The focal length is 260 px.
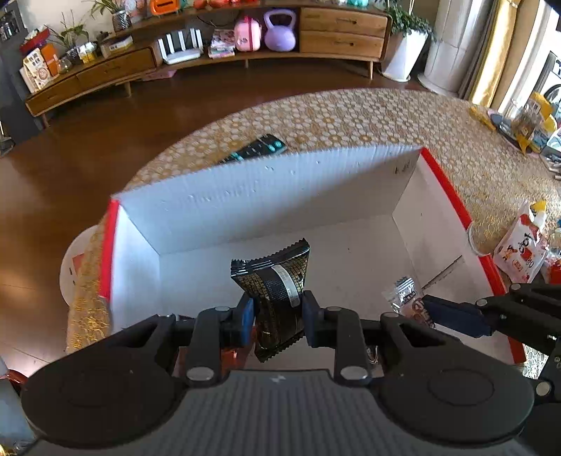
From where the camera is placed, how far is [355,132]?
373mm

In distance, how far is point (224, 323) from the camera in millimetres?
96

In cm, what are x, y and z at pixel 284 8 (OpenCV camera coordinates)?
(3.9, -122.0, 102.9)

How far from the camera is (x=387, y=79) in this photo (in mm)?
1383

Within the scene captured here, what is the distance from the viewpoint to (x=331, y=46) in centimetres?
119.0

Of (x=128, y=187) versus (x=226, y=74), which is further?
(x=226, y=74)

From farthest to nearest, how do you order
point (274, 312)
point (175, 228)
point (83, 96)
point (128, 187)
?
point (83, 96) → point (128, 187) → point (175, 228) → point (274, 312)

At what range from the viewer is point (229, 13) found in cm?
115.3

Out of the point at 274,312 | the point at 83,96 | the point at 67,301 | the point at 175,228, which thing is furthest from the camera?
the point at 83,96

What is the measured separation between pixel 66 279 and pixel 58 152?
45.58 inches

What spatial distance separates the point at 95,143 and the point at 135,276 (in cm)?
143.4

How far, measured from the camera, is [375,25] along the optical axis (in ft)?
3.429

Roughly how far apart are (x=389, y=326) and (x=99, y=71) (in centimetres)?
184.7

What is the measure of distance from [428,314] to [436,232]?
0.094 metres

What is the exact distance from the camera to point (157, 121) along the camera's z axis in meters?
1.203

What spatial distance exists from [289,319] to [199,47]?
1691mm

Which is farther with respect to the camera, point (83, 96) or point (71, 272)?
point (83, 96)

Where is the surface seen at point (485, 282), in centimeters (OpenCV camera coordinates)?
(15.7, 3.7, 15.0)

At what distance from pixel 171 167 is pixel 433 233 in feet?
1.100

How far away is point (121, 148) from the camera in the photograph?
111.9 cm

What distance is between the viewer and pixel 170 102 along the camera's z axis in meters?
1.287

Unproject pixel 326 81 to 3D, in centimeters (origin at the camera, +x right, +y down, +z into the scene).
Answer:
(28.6, -90.0, 134.4)

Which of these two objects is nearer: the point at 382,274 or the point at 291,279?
the point at 291,279
